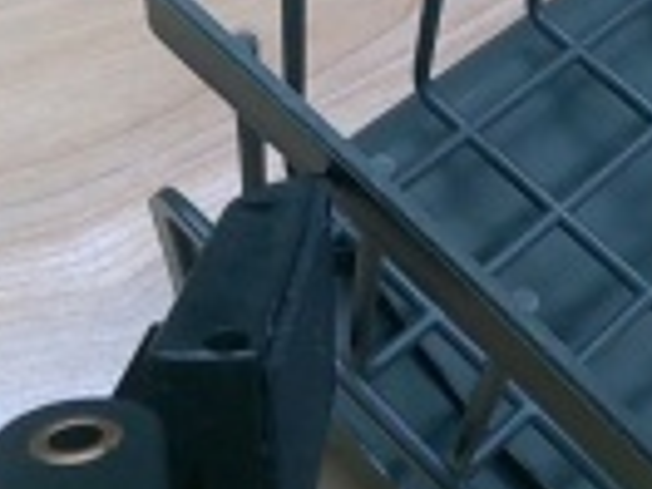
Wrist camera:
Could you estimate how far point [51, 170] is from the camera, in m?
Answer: 0.223 metres
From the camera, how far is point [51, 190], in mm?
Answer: 221 millimetres
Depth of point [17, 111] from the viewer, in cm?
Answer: 23.0 centimetres
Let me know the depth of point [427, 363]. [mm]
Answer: 172 millimetres
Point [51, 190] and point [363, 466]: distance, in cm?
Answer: 8.5 centimetres
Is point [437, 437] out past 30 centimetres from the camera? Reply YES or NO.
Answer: NO
